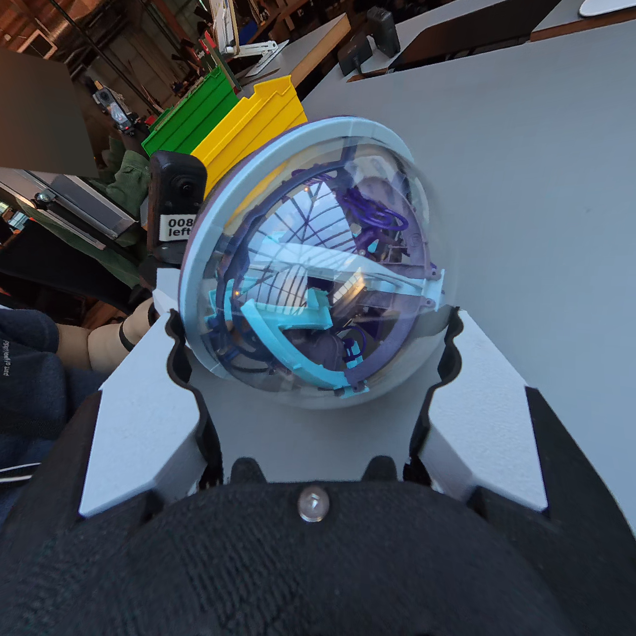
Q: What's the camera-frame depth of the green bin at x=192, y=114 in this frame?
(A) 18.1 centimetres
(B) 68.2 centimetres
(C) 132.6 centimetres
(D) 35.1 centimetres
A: B
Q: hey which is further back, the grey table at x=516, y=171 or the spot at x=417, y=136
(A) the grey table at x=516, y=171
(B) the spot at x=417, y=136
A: B
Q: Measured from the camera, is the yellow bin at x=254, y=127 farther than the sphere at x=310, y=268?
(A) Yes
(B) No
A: A
